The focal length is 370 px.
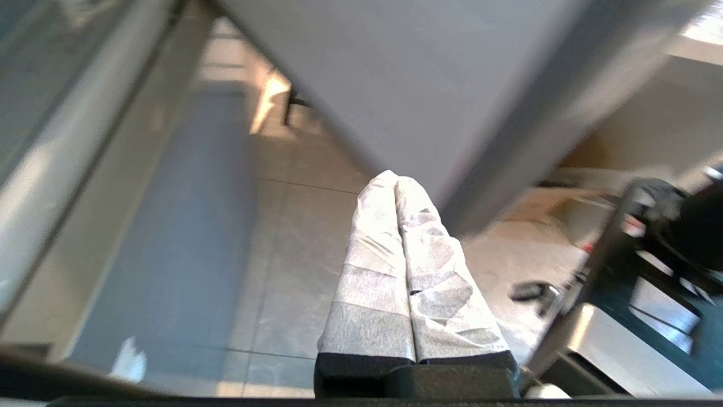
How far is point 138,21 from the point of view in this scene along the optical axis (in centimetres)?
42.8

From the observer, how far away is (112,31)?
0.377m

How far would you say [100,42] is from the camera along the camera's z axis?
0.358m

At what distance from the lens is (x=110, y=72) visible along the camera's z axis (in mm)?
370
